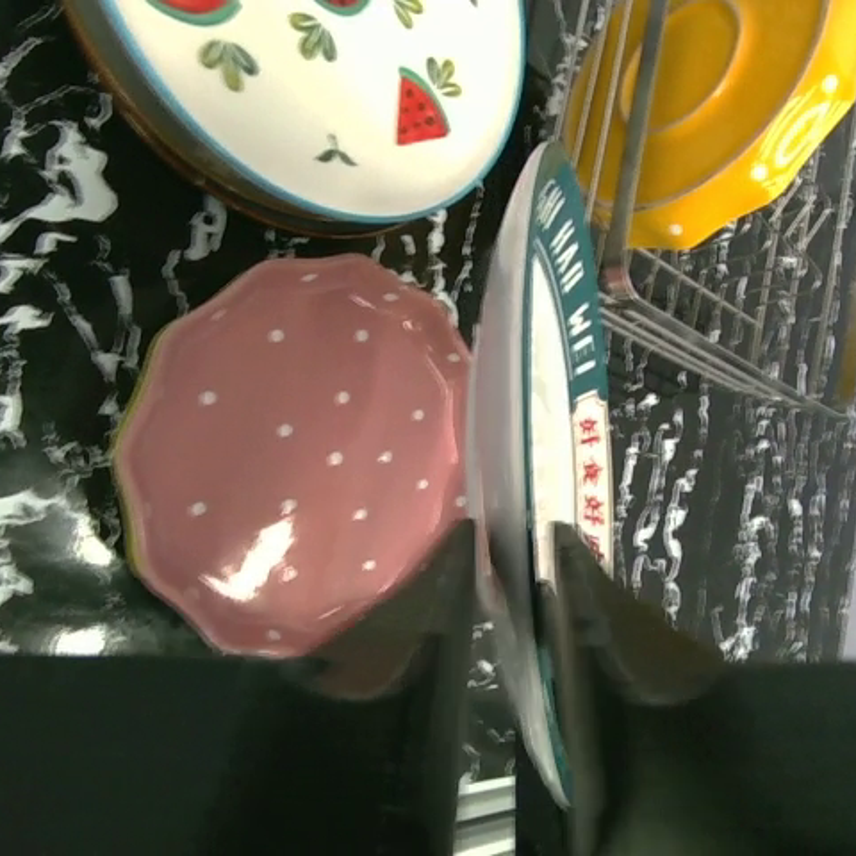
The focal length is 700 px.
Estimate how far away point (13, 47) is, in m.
0.27
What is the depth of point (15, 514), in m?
0.28
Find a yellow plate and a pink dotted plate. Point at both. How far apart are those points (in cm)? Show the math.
Yellow plate: pixel (758, 75), depth ~ 33.6 cm
Pink dotted plate: pixel (289, 444), depth ~ 33.1 cm
Difference in the image plane ~ 28.9 cm
Depth difference = 33.6 - 33.1 = 0.5 cm
Straight-line distance = sqrt(difference in the image plane**2 + depth difference**2) = sqrt(28.9**2 + 0.5**2) = 28.9 cm
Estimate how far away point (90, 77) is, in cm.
29.0
